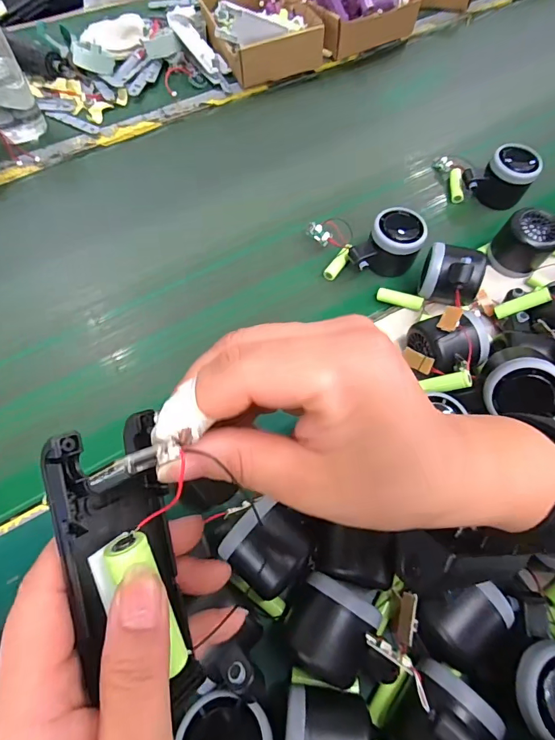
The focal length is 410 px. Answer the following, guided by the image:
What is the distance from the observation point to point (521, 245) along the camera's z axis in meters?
0.450

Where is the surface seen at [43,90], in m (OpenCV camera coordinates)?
(-0.333, -0.398, 0.588)

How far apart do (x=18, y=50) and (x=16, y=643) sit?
741 mm

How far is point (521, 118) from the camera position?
614 mm

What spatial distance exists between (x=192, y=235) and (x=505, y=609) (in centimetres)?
45.6

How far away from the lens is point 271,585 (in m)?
0.290

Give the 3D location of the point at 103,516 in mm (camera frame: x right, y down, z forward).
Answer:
(-60, 51, 144)

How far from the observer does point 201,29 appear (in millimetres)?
634

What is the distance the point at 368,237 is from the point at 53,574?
43.6cm

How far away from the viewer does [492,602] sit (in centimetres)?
28.2

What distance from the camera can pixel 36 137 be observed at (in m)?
0.555

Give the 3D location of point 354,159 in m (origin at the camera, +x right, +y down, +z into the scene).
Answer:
(0.106, -0.290, 0.569)

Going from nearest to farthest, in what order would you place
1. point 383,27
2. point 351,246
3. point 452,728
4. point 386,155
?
1. point 452,728
2. point 351,246
3. point 386,155
4. point 383,27

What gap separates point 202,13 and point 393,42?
307 millimetres

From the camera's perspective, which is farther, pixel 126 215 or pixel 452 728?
pixel 126 215

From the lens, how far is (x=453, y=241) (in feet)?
1.595

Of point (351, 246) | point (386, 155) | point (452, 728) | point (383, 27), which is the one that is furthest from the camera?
point (383, 27)

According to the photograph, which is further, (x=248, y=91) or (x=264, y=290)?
(x=248, y=91)

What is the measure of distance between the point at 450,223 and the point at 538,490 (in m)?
0.435

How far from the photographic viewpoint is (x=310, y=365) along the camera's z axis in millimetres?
114

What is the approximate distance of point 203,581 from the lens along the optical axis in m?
0.162

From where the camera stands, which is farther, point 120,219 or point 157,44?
point 157,44

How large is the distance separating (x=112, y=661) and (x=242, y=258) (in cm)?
42.3
